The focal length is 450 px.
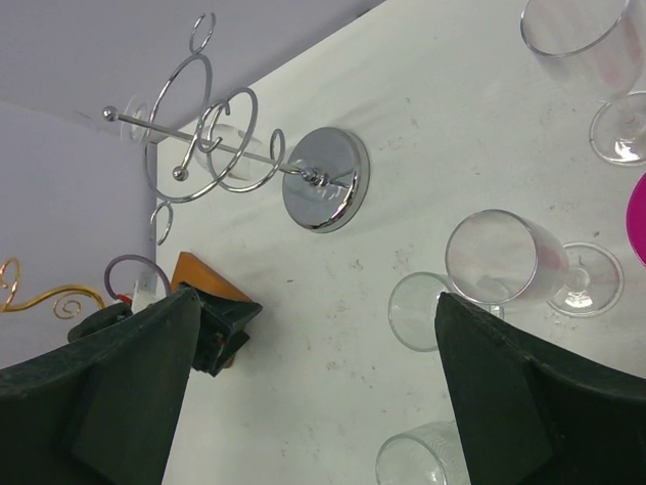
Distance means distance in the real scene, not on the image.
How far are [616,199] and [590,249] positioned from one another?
49 millimetres

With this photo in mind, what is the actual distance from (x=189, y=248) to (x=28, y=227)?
0.907 ft

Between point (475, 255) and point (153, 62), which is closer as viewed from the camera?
point (475, 255)

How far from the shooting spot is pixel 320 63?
26.11 inches

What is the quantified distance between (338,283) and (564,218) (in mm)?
282

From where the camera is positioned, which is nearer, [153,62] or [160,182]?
[153,62]

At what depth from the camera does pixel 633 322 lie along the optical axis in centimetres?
36.9

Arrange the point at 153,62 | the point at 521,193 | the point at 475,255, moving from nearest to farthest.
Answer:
the point at 475,255 < the point at 521,193 < the point at 153,62

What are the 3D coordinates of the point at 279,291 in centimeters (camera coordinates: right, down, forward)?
(-6.5, 7.2, 66.4)

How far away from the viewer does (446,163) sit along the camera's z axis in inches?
19.94

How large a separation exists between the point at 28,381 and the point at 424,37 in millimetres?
577

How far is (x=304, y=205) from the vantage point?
631 mm

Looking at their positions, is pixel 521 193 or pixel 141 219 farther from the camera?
pixel 141 219

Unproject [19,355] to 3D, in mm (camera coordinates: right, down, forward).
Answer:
(-502, 187, 729)

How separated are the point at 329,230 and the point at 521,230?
0.384 m

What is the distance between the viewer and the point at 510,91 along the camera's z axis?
46.5 centimetres

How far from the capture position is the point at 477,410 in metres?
0.109

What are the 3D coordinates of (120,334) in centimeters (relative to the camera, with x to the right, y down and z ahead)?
(-4.6, 2.1, 10.1)

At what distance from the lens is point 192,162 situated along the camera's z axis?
0.871 m

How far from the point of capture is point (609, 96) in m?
0.293

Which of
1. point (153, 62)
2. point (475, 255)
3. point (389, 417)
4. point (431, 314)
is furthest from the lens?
point (153, 62)

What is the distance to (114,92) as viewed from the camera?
0.787 meters

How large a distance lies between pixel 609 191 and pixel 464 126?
0.545 feet
